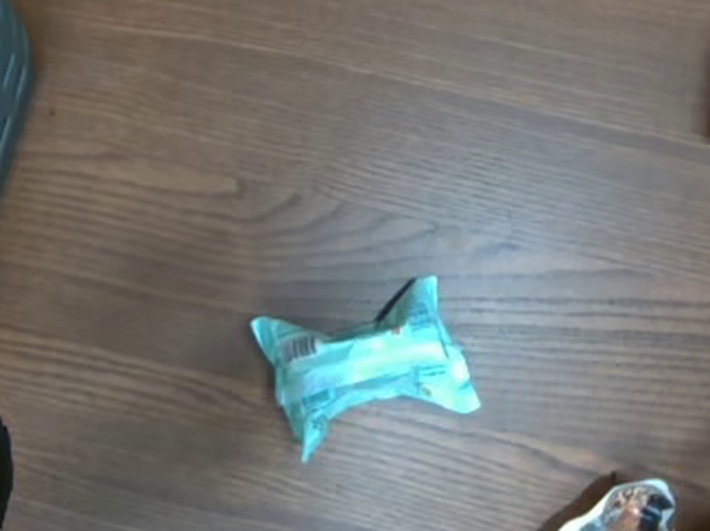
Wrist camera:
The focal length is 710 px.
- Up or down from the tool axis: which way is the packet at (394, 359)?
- down
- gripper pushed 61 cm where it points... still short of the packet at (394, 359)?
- no
